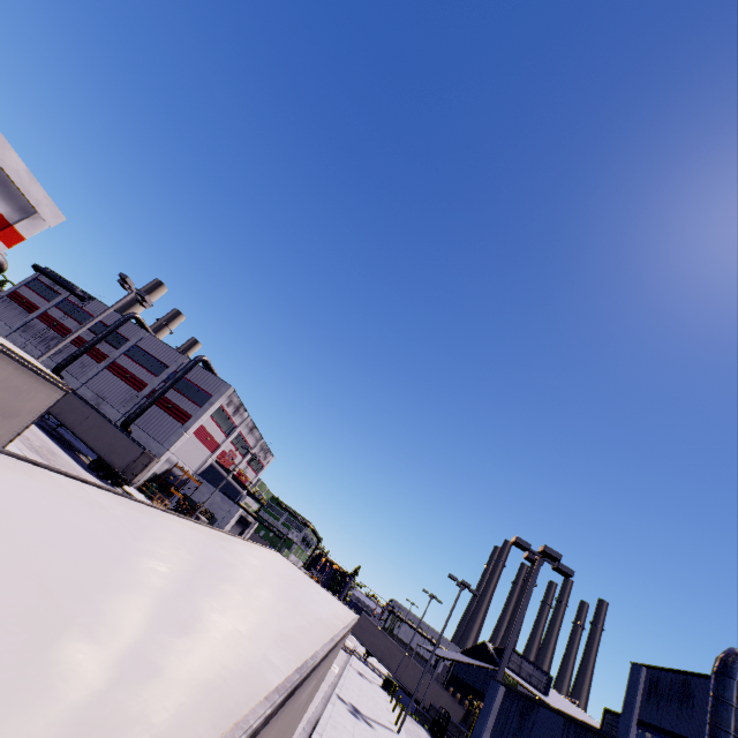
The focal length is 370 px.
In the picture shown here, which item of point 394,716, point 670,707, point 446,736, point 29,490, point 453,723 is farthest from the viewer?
point 453,723

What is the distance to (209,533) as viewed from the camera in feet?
18.5

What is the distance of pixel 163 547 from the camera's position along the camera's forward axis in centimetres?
341

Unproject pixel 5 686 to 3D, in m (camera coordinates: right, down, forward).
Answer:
(-1.08, 0.95, 1.10)

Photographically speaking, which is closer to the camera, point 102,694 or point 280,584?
point 102,694

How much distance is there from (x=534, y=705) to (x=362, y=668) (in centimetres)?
3788

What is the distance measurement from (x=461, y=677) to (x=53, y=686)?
214 feet

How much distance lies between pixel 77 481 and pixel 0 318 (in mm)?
70860

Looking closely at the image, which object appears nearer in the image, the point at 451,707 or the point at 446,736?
the point at 446,736

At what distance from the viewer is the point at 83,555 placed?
2.20m

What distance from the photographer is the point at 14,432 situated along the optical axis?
11875mm

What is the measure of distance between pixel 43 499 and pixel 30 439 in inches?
1285

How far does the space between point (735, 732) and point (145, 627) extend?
20.1 metres

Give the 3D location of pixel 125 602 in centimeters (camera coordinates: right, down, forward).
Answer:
(-134, 128, 203)

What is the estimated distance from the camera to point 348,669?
3222 centimetres

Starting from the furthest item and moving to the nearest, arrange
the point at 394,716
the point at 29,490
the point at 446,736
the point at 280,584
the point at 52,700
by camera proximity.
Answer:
1. the point at 446,736
2. the point at 394,716
3. the point at 280,584
4. the point at 29,490
5. the point at 52,700

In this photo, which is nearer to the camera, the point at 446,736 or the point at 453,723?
the point at 446,736

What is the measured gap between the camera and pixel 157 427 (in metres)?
43.3

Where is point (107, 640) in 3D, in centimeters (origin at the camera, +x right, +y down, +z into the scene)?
(-115, 120, 162)

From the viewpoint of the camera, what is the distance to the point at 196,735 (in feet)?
4.80

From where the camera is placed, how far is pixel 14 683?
1.13m

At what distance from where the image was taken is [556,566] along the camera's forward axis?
14891 mm

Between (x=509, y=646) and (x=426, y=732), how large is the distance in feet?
93.9
